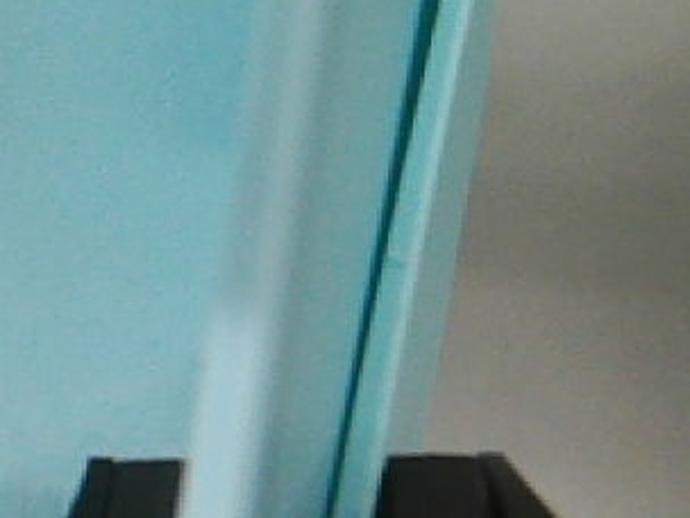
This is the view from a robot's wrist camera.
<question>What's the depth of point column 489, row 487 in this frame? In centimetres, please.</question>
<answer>10.3 centimetres</answer>
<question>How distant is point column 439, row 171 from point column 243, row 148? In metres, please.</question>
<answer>0.065 metres</answer>
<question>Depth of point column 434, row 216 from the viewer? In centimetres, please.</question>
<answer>12.6 centimetres</answer>
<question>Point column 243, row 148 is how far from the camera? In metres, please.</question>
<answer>0.180 metres</answer>
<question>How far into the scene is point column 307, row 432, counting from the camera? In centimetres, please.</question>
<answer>9.5 centimetres</answer>
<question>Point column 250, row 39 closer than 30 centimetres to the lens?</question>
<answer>yes</answer>
